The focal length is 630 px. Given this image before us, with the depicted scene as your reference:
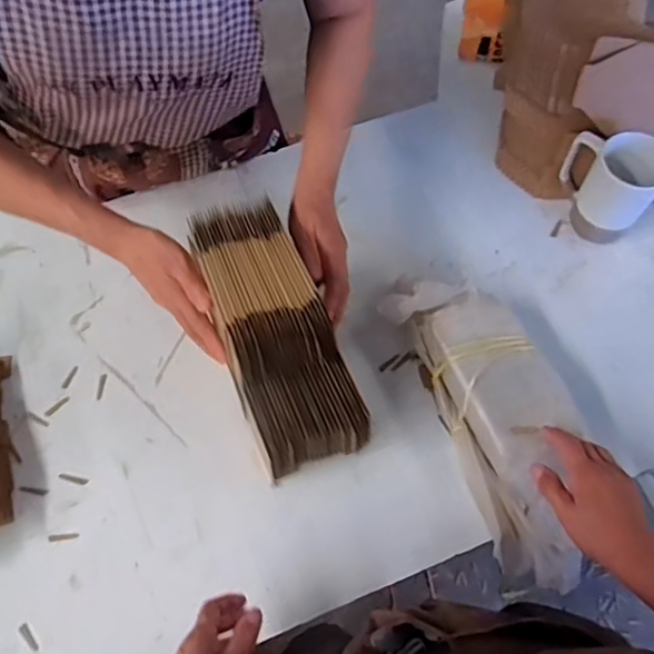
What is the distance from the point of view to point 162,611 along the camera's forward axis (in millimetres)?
657

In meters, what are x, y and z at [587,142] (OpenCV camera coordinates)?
(0.319, -0.225, 0.769)

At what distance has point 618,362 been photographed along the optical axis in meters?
0.767

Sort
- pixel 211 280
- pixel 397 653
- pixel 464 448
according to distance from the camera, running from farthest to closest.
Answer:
pixel 464 448
pixel 211 280
pixel 397 653

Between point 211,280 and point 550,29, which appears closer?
point 211,280

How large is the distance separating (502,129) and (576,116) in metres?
0.110

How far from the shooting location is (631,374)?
2.495 feet

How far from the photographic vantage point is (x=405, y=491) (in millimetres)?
729

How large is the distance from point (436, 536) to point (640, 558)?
234 mm

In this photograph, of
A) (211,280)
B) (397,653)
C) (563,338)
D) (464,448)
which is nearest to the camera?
(397,653)

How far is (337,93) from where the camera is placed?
688mm

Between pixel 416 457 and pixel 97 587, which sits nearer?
pixel 97 587

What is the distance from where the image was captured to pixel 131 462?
0.734 m

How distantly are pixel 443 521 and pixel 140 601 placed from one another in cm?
33.9

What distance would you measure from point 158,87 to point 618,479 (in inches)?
22.41

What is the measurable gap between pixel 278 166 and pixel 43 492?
52.0cm

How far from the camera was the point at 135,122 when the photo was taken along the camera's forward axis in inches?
26.22

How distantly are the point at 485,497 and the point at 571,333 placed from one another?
247 mm

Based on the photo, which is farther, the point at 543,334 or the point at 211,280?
the point at 543,334

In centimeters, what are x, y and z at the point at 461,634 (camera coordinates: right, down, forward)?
(10.7, 24.6, 50.1)

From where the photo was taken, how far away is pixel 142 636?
645mm

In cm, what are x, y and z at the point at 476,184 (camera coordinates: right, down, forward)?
(20.9, -20.0, 87.8)

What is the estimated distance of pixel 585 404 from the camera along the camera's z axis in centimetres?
75.7
